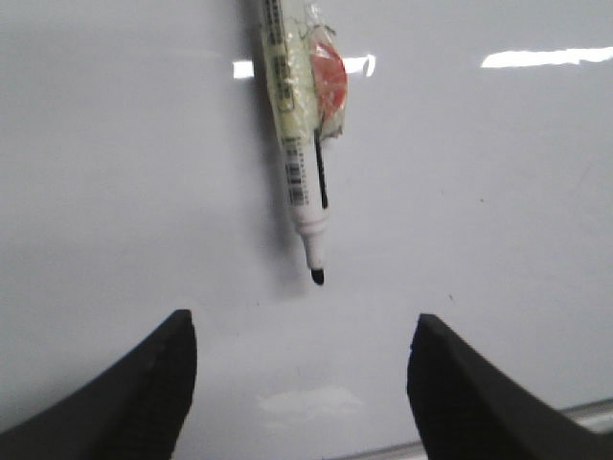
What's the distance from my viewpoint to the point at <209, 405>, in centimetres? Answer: 20.7 centimetres
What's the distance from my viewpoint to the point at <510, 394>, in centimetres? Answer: 8.0 centimetres
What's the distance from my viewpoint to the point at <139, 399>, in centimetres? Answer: 7.5 centimetres
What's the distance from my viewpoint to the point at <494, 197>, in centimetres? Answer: 21.4 centimetres
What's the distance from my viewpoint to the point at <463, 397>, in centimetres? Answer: 8.4 centimetres
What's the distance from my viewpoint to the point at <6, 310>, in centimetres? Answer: 17.8 centimetres
